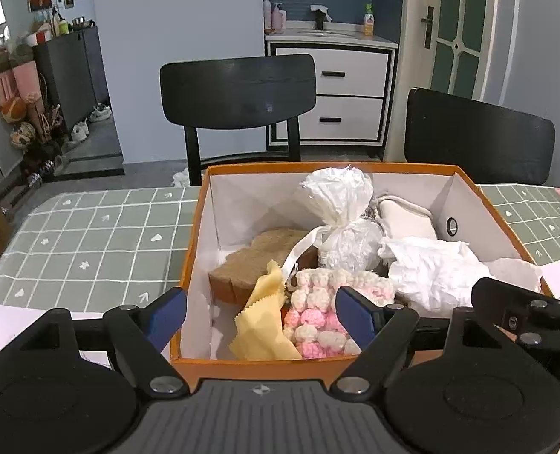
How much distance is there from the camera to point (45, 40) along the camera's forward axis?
1768 mm

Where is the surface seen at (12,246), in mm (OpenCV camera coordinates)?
(-425, 36, 374)

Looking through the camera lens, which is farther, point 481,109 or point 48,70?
point 48,70

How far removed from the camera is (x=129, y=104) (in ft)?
5.323

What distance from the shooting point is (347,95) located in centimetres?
178.7

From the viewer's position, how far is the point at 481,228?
29.9 cm

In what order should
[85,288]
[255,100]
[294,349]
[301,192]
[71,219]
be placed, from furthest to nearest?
[255,100] > [71,219] > [85,288] > [301,192] > [294,349]

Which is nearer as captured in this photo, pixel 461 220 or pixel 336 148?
pixel 461 220

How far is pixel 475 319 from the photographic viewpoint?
81mm

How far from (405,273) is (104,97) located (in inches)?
143.78

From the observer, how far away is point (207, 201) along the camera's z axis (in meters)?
0.309

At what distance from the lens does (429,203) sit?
1.241 ft

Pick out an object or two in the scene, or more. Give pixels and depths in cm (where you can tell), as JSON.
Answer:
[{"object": "bench", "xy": [89, 239], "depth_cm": 39.6}, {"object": "box", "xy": [191, 260], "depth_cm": 23.2}, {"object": "tied clear bag", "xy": [340, 218]}, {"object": "yellow cloth", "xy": [266, 328], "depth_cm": 22.6}]

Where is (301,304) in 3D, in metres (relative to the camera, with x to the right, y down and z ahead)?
(0.018, 0.063, 0.255)

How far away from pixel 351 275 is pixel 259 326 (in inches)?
3.29

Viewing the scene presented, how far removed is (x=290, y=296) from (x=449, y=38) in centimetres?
163.5

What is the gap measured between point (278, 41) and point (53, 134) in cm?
204.6

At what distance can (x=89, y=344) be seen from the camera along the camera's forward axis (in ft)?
0.268
